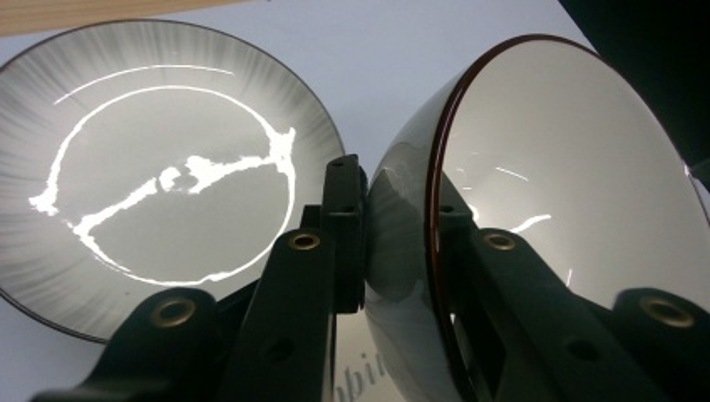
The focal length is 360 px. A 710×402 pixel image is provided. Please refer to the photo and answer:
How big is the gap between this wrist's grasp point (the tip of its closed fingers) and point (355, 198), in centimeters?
2.1

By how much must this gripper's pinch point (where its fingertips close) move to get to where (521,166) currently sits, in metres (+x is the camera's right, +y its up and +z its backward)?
(0.053, 0.007, -0.018)

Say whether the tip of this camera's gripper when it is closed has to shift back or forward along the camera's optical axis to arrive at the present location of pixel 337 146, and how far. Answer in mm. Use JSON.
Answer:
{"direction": "forward", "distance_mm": 120}

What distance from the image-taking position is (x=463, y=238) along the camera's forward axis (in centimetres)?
7.5

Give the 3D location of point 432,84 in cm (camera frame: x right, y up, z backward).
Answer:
(7.0, 10.6, -32.9)

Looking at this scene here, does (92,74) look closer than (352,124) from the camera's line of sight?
Yes

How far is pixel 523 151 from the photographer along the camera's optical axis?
121 mm

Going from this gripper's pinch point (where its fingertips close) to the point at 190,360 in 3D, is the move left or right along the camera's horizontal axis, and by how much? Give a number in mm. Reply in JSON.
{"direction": "left", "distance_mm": 27}

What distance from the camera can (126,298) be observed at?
0.168 meters

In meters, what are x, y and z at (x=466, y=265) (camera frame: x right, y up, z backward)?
(0.021, -0.012, -0.069)

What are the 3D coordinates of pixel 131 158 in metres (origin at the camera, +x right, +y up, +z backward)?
(-0.126, 0.024, -0.203)

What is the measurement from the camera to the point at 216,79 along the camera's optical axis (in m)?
0.228

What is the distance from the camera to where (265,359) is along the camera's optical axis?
47 mm

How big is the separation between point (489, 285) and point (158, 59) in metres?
0.229

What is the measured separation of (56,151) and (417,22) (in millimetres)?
310

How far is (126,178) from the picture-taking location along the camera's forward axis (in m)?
0.199

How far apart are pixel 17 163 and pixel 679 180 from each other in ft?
0.878

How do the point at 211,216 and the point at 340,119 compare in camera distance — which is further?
the point at 340,119

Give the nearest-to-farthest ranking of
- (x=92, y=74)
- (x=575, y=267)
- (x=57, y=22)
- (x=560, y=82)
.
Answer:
(x=560, y=82), (x=575, y=267), (x=92, y=74), (x=57, y=22)

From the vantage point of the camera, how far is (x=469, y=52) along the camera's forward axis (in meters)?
0.368

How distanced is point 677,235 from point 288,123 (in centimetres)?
20.1

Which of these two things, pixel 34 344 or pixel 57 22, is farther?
pixel 57 22

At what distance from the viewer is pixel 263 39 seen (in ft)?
0.894

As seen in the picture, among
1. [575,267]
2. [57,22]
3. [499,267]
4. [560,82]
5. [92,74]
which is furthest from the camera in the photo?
[57,22]

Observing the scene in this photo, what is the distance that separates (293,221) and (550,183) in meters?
0.144

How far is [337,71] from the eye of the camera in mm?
291

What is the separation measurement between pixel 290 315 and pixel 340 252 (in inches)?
1.00
